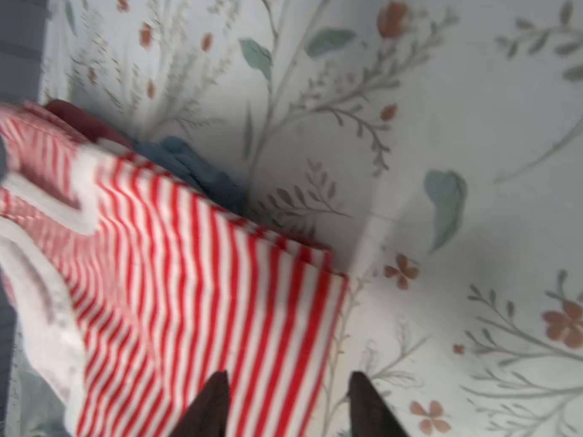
**Q: in the end effector's frame, how should the end effector translate to align with the blue cloth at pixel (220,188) (mm)? Roughly is fine. Spell it out.**
forty-one millimetres to the left, thirty-five millimetres up

**Along the gripper's pointing direction, how far is the fingertip plane from the blue cloth (mm)? Roughly is fine. Spell it out.**
eighty-six millimetres

